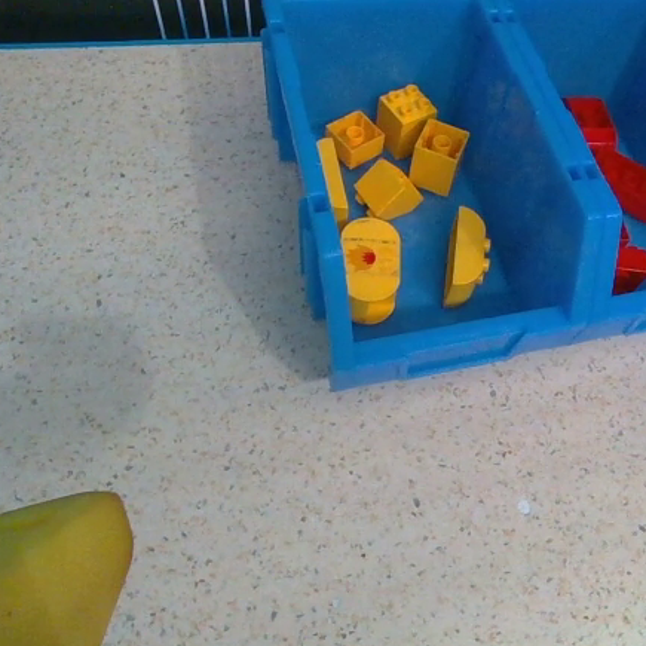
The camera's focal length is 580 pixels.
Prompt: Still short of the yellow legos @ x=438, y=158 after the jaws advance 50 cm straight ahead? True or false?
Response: false

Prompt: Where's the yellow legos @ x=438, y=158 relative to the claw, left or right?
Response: right

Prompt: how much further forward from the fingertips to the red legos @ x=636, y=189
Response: 37.9 cm

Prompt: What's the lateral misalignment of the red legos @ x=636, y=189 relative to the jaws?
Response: 17.1 cm right

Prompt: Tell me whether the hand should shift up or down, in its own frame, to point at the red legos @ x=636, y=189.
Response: down

